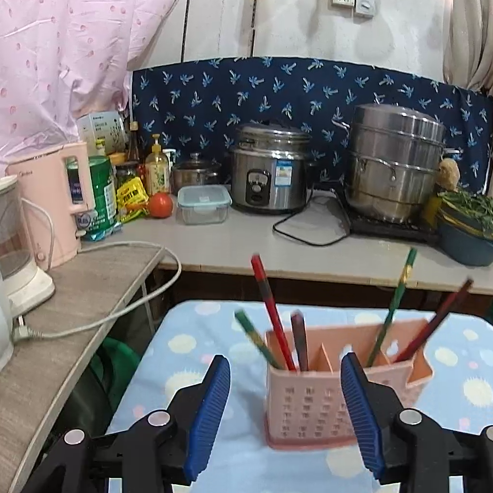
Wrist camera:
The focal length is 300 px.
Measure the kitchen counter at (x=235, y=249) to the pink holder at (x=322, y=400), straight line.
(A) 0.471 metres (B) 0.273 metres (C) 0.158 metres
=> (A) 0.471 metres
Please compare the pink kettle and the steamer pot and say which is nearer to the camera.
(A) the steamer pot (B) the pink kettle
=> (B) the pink kettle
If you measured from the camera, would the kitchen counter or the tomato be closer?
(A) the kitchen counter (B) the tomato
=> (A) the kitchen counter
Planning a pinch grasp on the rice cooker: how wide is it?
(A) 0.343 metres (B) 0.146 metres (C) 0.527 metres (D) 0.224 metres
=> (D) 0.224 metres
